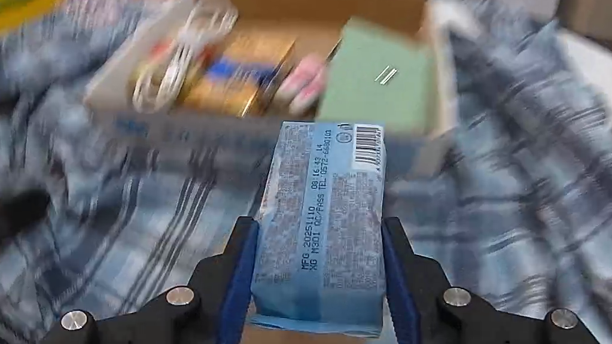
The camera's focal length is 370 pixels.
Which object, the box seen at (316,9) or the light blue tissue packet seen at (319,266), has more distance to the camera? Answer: the box
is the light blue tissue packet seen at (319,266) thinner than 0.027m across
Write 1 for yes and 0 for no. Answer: 0
